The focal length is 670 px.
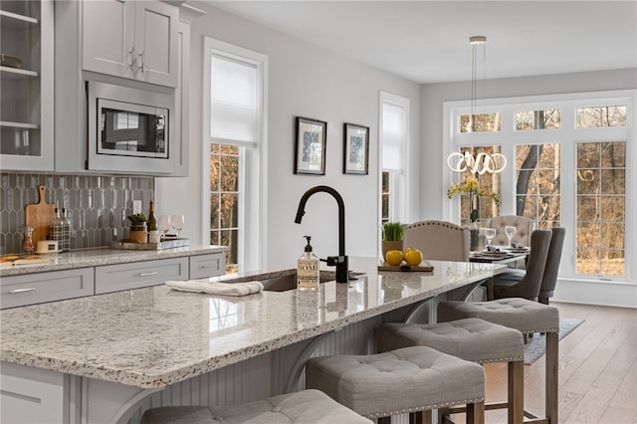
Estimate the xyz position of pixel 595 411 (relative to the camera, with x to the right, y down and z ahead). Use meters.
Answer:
(1.58, 1.14, 3.82)

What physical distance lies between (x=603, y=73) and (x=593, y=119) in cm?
54

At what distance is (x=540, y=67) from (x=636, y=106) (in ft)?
3.79

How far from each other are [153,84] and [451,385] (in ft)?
9.59

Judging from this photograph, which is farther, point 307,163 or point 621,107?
point 621,107

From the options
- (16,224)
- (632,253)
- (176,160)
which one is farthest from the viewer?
(632,253)

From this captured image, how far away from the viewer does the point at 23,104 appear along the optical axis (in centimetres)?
356

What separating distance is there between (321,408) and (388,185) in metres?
6.66

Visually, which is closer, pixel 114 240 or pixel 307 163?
pixel 114 240

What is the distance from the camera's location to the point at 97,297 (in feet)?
7.08

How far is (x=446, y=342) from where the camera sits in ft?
7.95

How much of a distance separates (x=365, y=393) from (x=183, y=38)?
3.30 m

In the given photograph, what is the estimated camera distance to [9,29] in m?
3.49

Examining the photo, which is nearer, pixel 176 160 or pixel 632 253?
pixel 176 160

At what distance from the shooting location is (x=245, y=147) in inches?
224

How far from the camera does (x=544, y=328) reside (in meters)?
3.12

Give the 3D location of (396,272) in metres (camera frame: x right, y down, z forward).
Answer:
(0.35, 0.27, 3.00)

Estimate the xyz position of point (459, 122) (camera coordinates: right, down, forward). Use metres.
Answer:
(1.82, -1.15, 8.66)

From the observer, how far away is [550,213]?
803cm

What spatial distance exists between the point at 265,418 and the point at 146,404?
0.36m

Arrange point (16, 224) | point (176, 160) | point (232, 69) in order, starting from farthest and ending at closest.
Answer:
point (232, 69), point (176, 160), point (16, 224)

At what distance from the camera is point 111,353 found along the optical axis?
54.2 inches

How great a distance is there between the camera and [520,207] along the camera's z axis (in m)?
8.23
